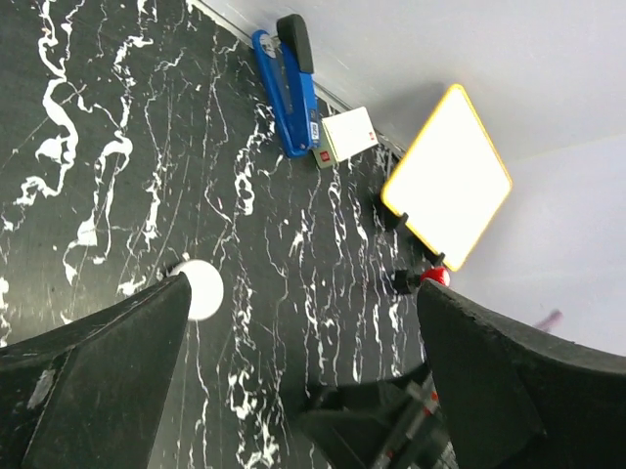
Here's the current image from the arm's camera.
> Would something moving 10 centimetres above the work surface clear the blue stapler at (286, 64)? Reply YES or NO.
YES
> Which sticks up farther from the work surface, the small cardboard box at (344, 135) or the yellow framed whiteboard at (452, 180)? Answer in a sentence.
The yellow framed whiteboard is taller.
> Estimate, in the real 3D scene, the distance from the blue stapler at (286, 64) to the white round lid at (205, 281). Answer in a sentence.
The distance is about 26.3 centimetres.
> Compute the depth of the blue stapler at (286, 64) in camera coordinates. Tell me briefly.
Roughly 42.7 centimetres from the viewpoint.
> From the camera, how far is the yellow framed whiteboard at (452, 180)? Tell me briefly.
63.3 centimetres or so.
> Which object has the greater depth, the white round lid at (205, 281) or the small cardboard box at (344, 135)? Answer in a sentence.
The small cardboard box is the farther one.
